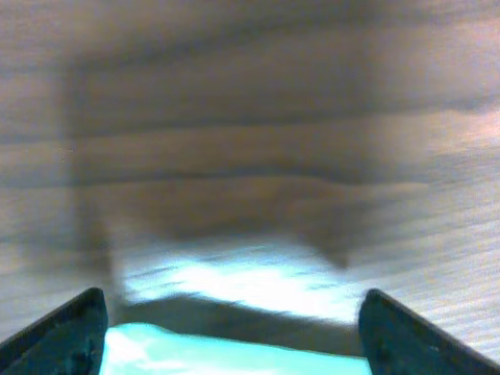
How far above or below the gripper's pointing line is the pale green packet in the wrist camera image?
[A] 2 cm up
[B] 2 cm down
[B]
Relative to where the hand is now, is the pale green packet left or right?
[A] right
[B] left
[B]
